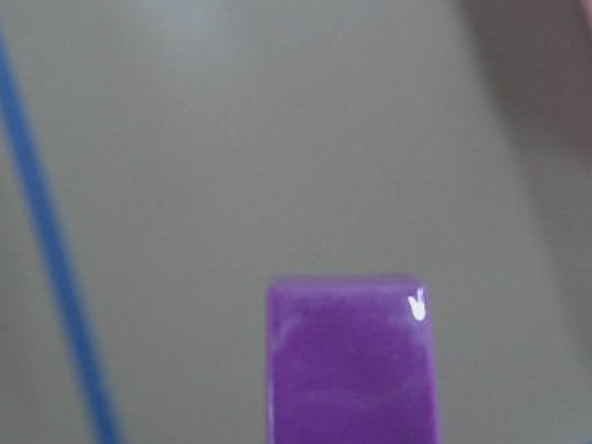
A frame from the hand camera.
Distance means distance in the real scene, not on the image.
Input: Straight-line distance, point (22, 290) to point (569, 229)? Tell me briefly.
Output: Somewhere around 23.7 cm.
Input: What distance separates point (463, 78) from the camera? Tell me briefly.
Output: Roughly 34.8 cm from the viewpoint.
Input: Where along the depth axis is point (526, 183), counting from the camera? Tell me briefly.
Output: I'd estimate 34.5 cm.
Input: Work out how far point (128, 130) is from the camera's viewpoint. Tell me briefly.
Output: It's about 32.8 cm away.
